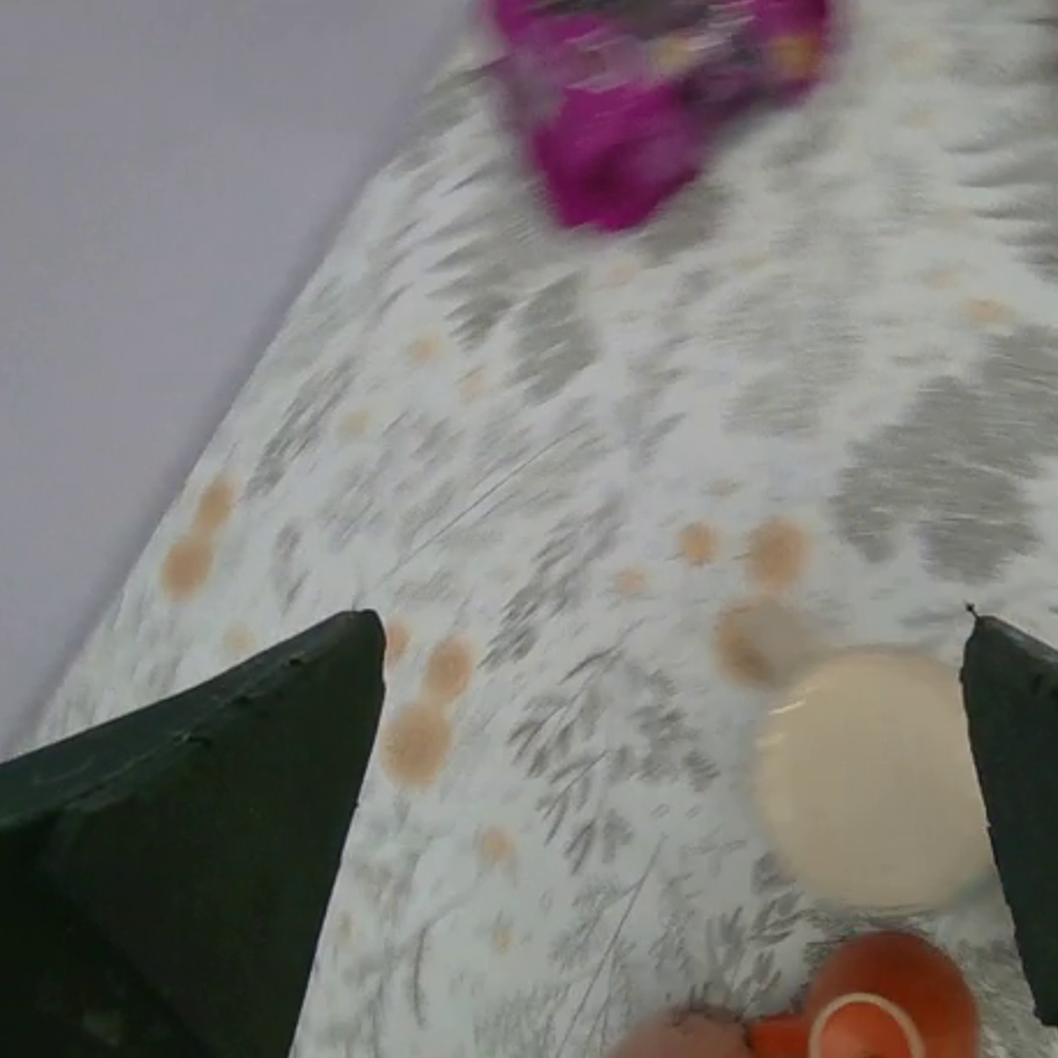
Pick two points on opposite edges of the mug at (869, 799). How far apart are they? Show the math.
Real size ≈ 7.1 cm
Edges: (848, 649), (886, 913)
Apparent size = √((886 - 848)² + (913 - 649)²) = 267 px
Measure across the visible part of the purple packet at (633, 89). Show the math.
Real size ≈ 15.5 cm
Edges: (503, 89), (809, 89)
Apparent size = 809 - 503 = 306 px
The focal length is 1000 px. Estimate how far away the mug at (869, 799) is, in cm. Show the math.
Depth = focal length · real size / apparent size = 1000 · 7.1 / 267 = 26.6 cm
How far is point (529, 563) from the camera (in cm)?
49.2
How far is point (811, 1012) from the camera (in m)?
0.36
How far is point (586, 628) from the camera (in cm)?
47.2
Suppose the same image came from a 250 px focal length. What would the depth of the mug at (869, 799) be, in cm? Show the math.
Depth = focal length · real size / apparent size = 250 · 7.1 / 267 = 6.6 cm
